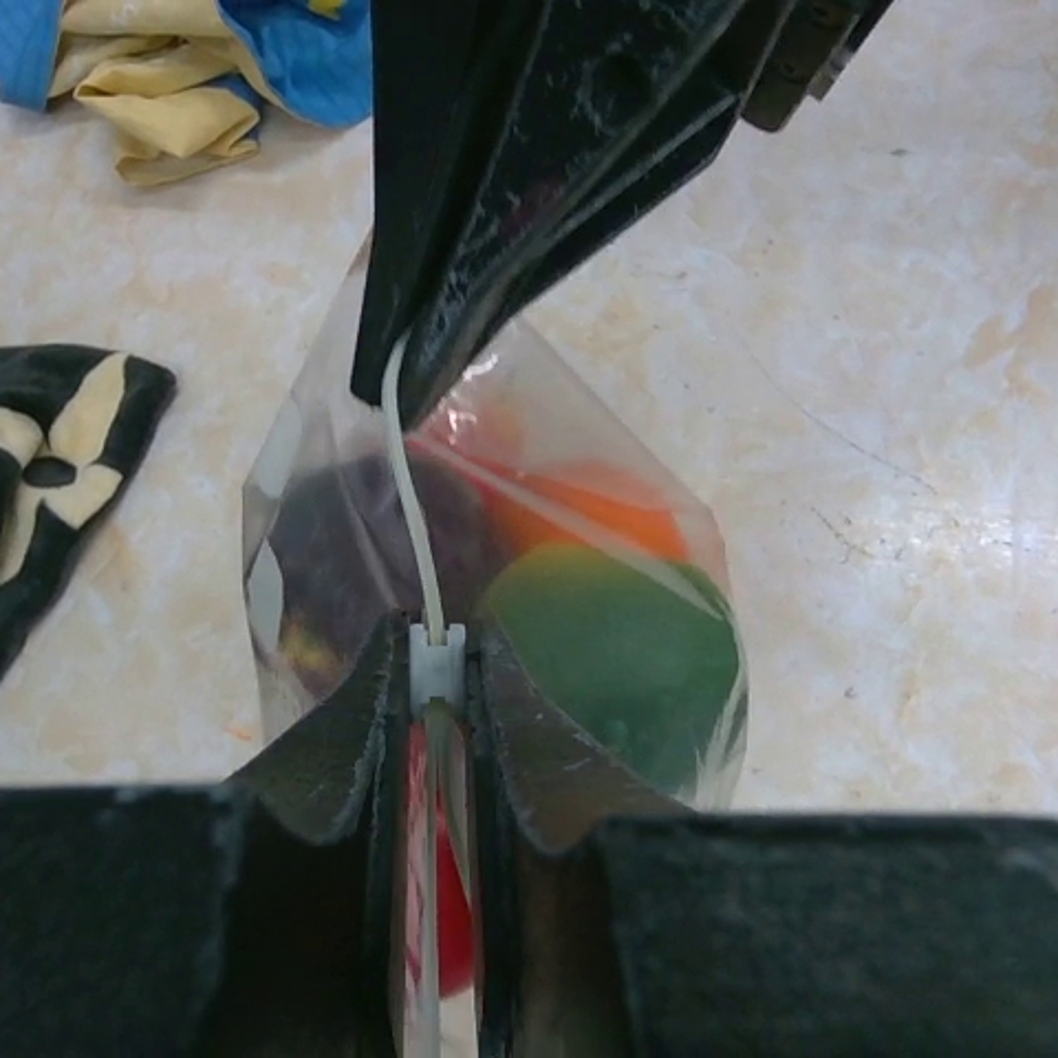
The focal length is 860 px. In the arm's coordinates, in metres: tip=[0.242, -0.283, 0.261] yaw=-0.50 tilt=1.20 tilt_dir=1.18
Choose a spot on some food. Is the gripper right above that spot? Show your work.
Food: at (635, 651)
Where the gripper would land: (611, 744)
Error right in the image ≈ 0.026 m
Error up in the image ≈ 0.010 m
Image right, in the arm's axes = (cos(yaw), sin(yaw)) = (cos(-0.50), sin(-0.50)) = (0.878, -0.479)
Image up, in the arm's axes = (-sin(yaw), cos(yaw)) = (0.479, 0.878)
Move = error right * image right + error up * image up = 0.026 * (0.878, -0.479) + 0.010 * (0.479, 0.878) = (0.028, -0.004) m
Target = tip + move = (0.242, -0.283) + (0.028, -0.004) = (0.270, -0.287) m
Length of the move = sqrt(0.028^2 + (-0.004)^2) = 0.028 m
Lined up (within 0.02 m)? 0.028 >= 0.02, so no
